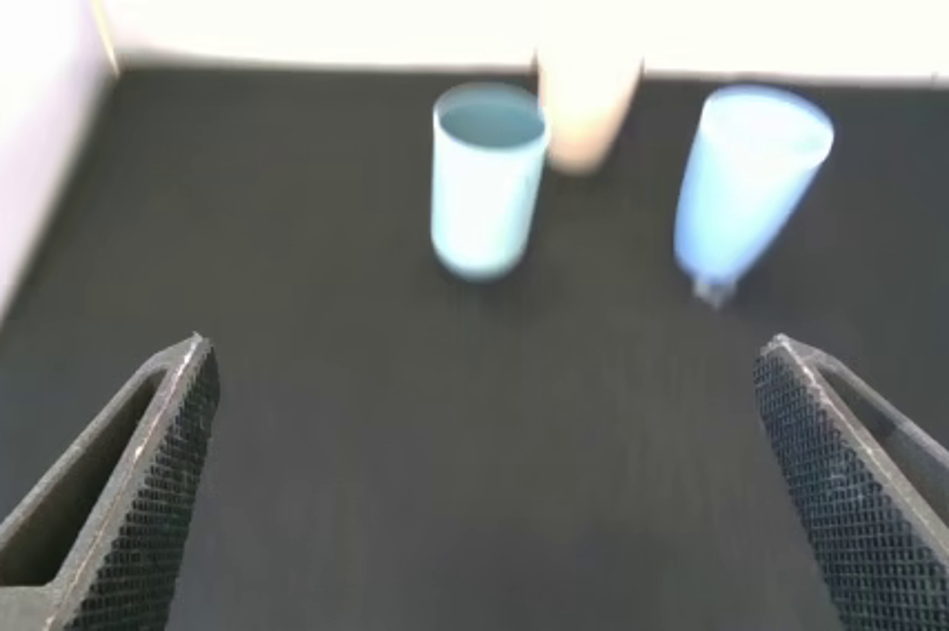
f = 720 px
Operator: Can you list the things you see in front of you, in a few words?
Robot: Three cup-like objects, dark surface, pale walls, gripper fingers
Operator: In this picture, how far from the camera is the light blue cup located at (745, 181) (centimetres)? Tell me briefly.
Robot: Roughly 42.5 centimetres from the viewpoint.
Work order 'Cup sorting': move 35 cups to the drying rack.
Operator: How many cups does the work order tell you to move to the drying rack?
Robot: 35 cups
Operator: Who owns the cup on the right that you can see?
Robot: I can't tell from the photo who owns that cup.
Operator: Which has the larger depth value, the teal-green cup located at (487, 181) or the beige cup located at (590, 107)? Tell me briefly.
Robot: The beige cup is further away.
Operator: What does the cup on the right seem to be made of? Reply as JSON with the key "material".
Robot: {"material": "plastic"}
